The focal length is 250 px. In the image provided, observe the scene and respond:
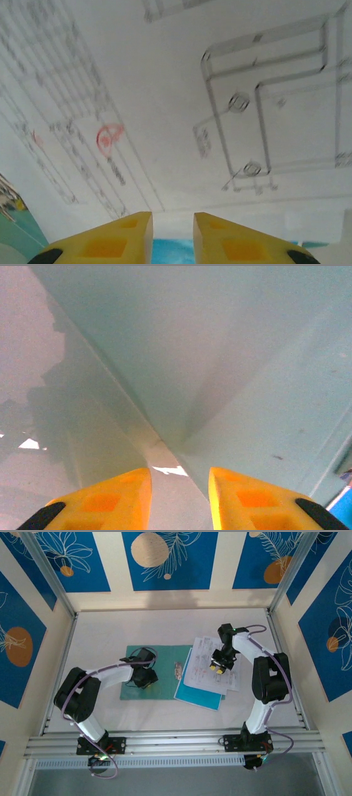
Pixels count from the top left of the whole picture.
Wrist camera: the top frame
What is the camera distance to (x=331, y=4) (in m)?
0.087

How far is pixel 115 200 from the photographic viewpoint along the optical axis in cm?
17.8

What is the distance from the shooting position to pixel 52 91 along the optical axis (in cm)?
13.1

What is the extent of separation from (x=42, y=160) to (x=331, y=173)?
179 millimetres

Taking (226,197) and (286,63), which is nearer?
(286,63)

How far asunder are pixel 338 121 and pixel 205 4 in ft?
0.265

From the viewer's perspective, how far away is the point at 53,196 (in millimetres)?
189

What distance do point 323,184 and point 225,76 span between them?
0.286 feet

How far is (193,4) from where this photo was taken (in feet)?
0.313

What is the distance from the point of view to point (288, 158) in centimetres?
13.2

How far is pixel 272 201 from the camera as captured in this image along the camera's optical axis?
154 millimetres

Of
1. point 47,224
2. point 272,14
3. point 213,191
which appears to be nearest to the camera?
point 272,14

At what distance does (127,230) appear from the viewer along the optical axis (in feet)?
0.240

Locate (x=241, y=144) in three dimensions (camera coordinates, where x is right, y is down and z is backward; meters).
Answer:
(0.035, 0.007, -0.131)

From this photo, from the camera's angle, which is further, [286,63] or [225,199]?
[225,199]

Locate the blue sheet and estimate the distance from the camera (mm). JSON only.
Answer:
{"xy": [171, 261], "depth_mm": 216}

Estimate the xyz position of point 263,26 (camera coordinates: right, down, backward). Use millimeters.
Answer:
(33, -40, -94)

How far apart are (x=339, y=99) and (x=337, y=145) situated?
0.087ft
